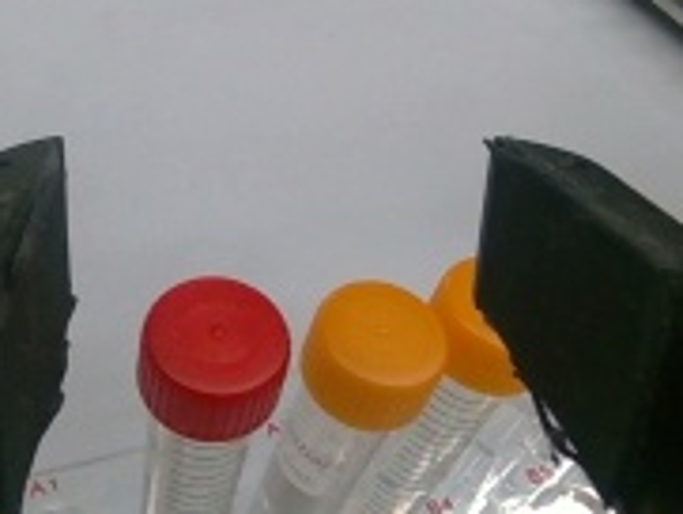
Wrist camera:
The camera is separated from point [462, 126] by 36.7 centimeters.
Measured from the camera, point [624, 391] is 8.2 centimeters away.
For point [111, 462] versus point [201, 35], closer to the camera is point [111, 462].
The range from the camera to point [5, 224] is 7.4 centimeters.
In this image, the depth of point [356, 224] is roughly 31.3 centimeters.
